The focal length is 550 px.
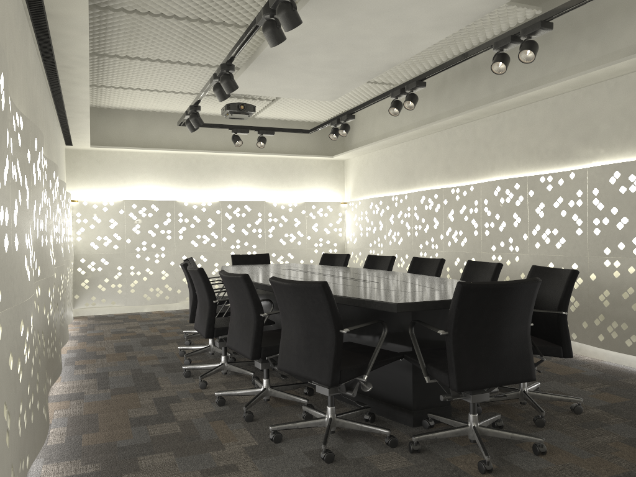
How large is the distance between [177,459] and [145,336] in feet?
10.1

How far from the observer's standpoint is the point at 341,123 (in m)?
5.27

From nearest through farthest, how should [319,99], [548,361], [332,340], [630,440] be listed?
1. [332,340]
2. [630,440]
3. [548,361]
4. [319,99]

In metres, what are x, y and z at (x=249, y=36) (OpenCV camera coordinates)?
(-0.38, -1.14, 3.11)

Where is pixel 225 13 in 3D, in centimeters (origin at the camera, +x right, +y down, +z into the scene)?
(-65, -157, 383)

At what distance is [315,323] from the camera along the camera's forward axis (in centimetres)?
238

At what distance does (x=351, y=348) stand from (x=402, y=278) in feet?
3.24

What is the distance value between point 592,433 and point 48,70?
3718mm

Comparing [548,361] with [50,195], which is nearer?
[50,195]

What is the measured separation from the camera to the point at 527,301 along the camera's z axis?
232 centimetres

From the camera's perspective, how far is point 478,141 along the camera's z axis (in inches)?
207

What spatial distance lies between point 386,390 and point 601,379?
1.60m

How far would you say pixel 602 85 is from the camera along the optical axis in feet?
13.1

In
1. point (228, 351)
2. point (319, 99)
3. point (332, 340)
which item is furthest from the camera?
point (319, 99)

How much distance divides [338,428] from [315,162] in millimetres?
5558

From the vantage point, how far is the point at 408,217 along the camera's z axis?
6313mm

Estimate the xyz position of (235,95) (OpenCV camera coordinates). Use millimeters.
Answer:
(-909, -1580, 6081)

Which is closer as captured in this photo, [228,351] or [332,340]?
[332,340]

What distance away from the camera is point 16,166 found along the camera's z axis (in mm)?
1753

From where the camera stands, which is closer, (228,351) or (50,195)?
(50,195)

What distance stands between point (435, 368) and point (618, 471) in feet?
2.61

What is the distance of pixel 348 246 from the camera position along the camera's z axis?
305 inches

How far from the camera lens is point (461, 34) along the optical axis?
4.30 m
